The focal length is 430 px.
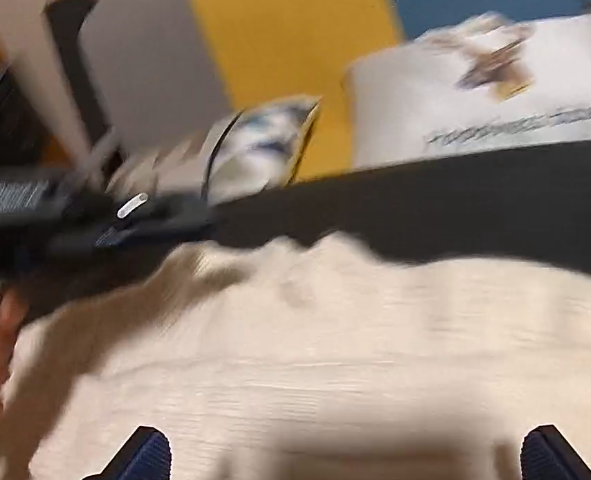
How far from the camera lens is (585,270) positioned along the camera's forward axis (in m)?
0.17

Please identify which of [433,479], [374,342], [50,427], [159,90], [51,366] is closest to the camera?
[433,479]

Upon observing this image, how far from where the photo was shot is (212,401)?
19.5 centimetres

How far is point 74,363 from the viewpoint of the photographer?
27.6 centimetres

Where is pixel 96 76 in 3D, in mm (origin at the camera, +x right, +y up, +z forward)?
(-531, 449, 988)

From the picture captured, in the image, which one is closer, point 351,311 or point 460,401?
point 460,401

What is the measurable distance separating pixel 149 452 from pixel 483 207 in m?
0.22

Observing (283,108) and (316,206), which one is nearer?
(316,206)

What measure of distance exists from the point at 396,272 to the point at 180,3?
2.897 ft

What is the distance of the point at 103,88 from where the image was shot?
3.270 ft

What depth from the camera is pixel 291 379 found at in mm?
184

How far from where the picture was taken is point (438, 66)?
1.939 ft

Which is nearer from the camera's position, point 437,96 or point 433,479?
point 433,479

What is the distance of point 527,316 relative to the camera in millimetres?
154

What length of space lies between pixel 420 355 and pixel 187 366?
4.97 inches

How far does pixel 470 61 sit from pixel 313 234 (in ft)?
1.50

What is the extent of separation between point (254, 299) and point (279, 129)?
564 millimetres

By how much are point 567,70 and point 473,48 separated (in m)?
0.15

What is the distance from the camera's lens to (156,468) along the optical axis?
0.311ft

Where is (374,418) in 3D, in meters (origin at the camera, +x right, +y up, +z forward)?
(0.030, -0.068, 0.150)

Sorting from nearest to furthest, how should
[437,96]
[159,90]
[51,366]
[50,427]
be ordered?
1. [50,427]
2. [51,366]
3. [437,96]
4. [159,90]

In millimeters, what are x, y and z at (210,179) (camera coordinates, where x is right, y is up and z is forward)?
(-143, 103, 699)

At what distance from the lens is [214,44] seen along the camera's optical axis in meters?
0.84
